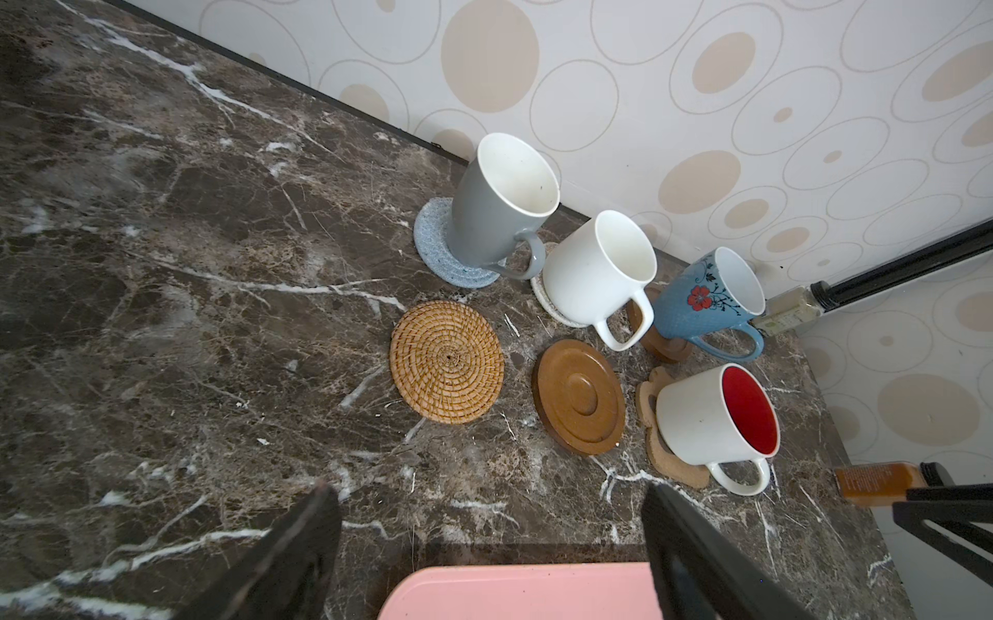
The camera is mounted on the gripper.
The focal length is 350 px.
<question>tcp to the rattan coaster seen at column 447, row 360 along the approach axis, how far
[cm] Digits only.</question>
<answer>19.4</answer>
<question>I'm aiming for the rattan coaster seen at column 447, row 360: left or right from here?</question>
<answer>left</answer>
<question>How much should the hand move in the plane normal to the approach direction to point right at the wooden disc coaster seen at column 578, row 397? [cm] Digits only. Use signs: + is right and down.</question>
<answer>(9.1, 14.5)</answer>
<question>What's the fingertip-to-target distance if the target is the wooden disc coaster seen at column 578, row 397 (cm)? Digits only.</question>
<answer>27.7</answer>
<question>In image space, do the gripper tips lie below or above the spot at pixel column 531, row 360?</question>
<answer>below</answer>
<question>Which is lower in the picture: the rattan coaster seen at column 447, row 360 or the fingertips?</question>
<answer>the fingertips</answer>
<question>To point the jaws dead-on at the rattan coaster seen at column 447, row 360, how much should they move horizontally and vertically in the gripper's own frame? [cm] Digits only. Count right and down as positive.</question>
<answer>(-3.7, 8.6)</answer>
